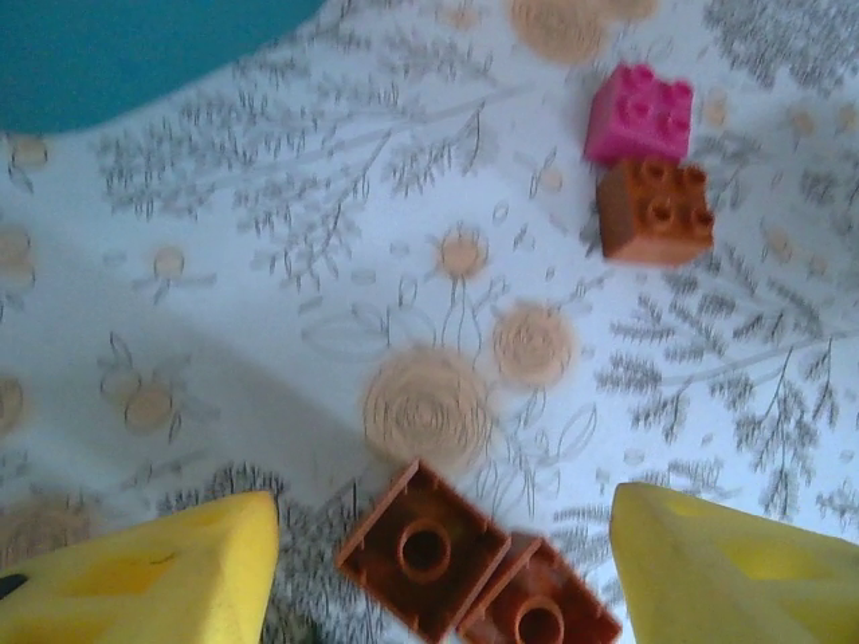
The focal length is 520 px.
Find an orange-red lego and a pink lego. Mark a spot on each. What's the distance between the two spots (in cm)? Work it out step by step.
Orange-red lego: pixel (658, 220), depth ≈ 17.0 cm
Pink lego: pixel (639, 113), depth ≈ 18.5 cm
Gap across the image ≈ 4.1 cm
Depth gap = 18.5 - 17.0 = 1.5 cm
Total distance = √(gap across the image² + depth gap²) = √(4.1² + 1.5²) = 4.4 cm
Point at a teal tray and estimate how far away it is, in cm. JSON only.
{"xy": [82, 61], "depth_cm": 14.2}
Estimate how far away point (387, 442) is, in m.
0.153
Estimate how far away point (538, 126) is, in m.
0.199
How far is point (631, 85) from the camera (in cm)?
18.7
